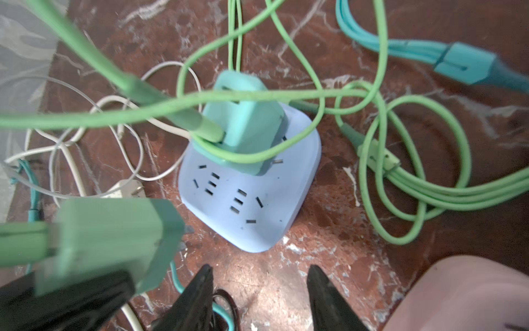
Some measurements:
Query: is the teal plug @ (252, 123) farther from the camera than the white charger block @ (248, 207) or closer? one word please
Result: Closer.
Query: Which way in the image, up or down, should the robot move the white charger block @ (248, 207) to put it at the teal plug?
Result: Up.
